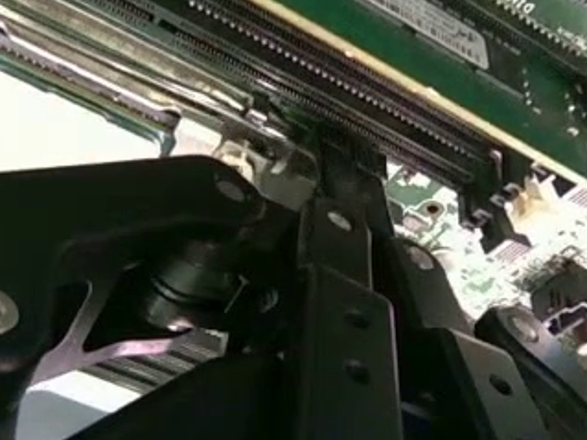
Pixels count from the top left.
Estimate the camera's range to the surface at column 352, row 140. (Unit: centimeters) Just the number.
15.1
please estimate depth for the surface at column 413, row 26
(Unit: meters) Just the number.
0.107
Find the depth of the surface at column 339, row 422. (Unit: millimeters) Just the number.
75
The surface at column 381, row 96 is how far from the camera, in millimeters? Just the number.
139
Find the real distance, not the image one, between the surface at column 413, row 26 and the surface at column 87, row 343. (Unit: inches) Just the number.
2.6
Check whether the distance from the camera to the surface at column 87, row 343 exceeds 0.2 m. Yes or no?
No.
